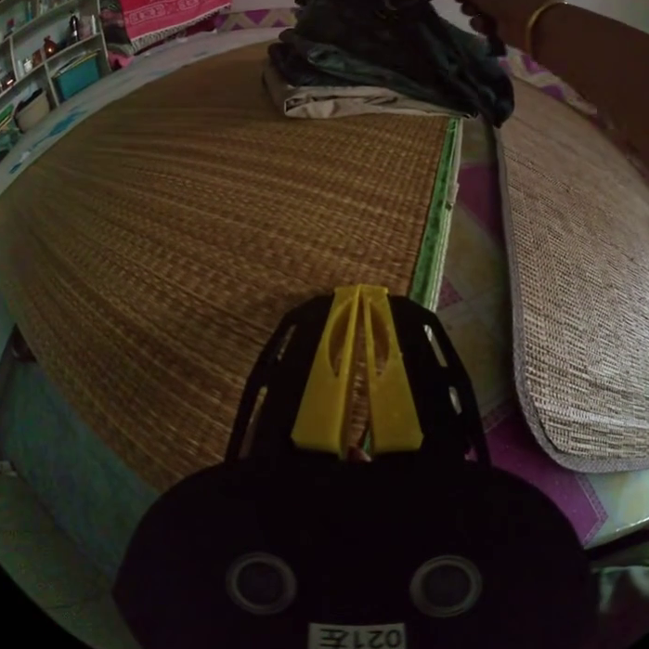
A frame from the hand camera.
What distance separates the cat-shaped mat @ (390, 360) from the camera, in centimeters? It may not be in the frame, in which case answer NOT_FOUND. NOT_FOUND
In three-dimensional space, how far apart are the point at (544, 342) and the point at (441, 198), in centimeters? 22.6 cm
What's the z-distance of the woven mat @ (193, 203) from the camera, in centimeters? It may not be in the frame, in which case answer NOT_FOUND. 29.6 cm
